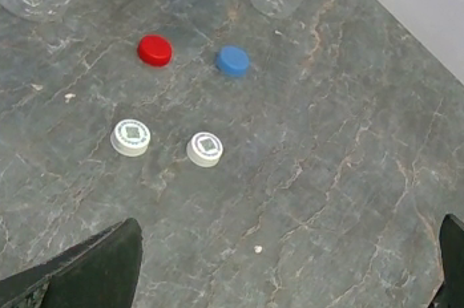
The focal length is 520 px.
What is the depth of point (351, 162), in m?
0.56
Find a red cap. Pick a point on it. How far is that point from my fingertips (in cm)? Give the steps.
Where the fingertips would meet: pixel (290, 231), depth ≈ 14.9 cm
Red cap: pixel (153, 48), depth ≈ 49.5 cm
Forward = object depth − fingertip depth = 49.5 − 14.9 = 34.6 cm
Right of the fingertips ≈ -13.4 cm
Down from the fingertips ≈ -13.1 cm
Straight-line distance = √(forward² + right² + down²) = √(34.6² + (-13.4)² + (-13.1)²) = 39.3 cm
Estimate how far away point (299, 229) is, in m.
0.47
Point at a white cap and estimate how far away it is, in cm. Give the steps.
Pixel: (130, 137)
Edges: (122, 154), (139, 121)
Size in the image = √((139 − 122)² + (154 − 121)²) = 37 px
Actual size ≈ 3.1 cm
Distance = focal length × actual size ÷ size in the image = 520 × 3.1 ÷ 37 = 43.6 cm
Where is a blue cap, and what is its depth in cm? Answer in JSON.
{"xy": [233, 61], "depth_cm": 53.8}
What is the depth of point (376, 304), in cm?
47.0
